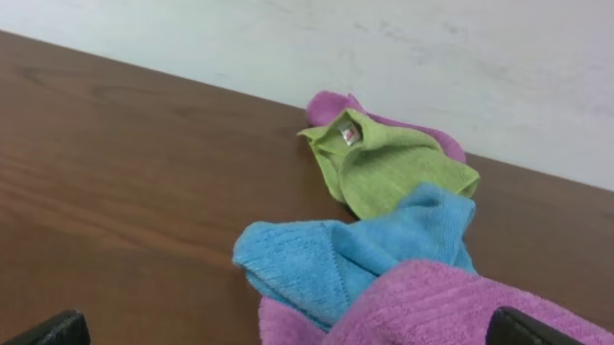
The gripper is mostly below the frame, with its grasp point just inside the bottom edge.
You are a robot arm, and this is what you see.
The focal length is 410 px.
### Give the lateral move that would center the gripper on the small white label. Report lengths in metres. Tell me briefly.
From here, 0.070 m right.

### Give the lateral move that would center the gripper on the green cloth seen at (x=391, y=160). Report lengths in metres. Tell me briefly.
From here, 0.111 m right.

### How far is the small white label in front of your fingers, counting only the gripper's forward direction (metres)? Tell me briefly.
Approx. 0.358 m.

### how far do I still have to push forward to be even with the green cloth
Report lengths in metres. Tell me briefly.
0.330 m ahead.

